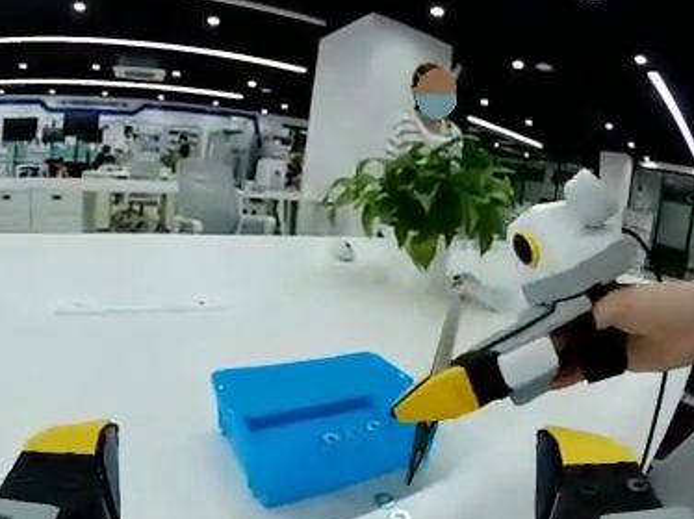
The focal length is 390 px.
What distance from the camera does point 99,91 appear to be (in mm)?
4121

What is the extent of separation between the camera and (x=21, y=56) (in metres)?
3.496

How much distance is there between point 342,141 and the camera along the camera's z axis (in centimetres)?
330.3

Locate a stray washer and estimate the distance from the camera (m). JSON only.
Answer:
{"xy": [401, 514], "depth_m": 0.239}

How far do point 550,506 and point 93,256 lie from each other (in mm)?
896

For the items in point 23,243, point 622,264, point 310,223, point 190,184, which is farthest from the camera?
point 310,223

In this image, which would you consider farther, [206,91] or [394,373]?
[206,91]

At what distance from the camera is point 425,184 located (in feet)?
2.387

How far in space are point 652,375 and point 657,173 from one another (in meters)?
5.896

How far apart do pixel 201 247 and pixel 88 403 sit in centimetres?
70.9

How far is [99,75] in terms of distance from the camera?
404.0cm

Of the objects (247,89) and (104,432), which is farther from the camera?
(247,89)

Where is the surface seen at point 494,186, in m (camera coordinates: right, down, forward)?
(0.313, -0.152, 0.779)

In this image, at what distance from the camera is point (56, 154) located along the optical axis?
397.1 centimetres

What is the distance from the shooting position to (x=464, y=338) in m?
0.593

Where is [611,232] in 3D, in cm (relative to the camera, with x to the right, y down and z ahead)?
(17.0, -1.5, 21.0)

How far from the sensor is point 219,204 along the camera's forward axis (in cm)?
232.2

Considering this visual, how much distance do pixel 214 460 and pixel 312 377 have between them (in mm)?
121
